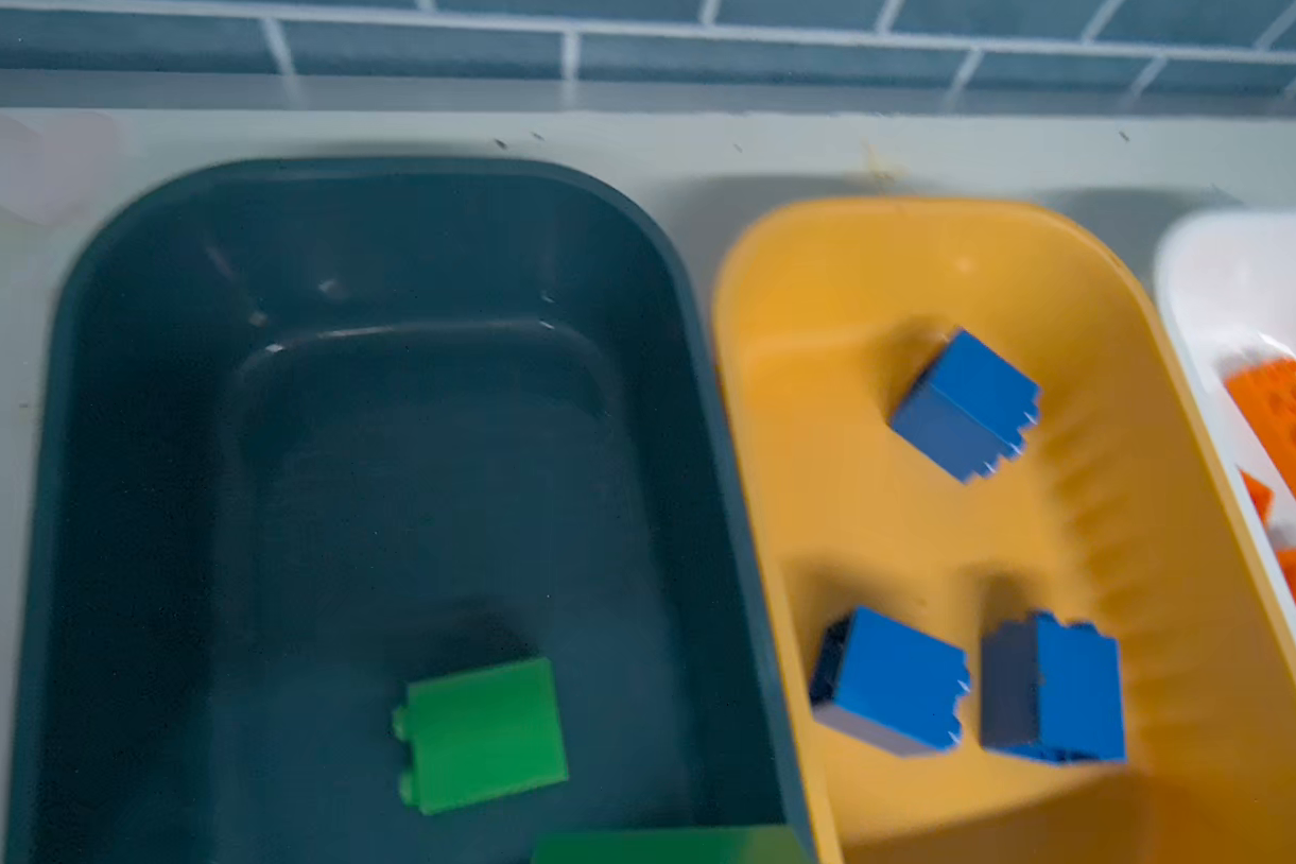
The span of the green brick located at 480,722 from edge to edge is 39 millimetres.
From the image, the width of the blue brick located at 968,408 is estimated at 45 millimetres.
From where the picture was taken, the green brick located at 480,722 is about 195 millimetres away.
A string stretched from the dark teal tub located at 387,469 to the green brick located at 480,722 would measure 94 millimetres.
